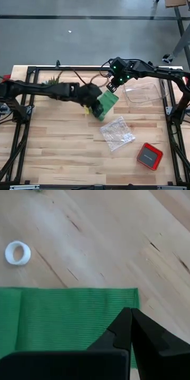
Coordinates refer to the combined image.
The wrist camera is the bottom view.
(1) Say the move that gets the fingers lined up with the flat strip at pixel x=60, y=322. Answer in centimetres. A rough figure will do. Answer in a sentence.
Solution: Aligning the claw with the flat strip at pixel x=60, y=322 in the gripper's frame takes 9 cm left and 7 cm down.
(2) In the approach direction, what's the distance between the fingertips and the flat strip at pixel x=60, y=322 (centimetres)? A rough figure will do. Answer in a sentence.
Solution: The approach depth from the fingertips to the flat strip at pixel x=60, y=322 is about 11 cm.
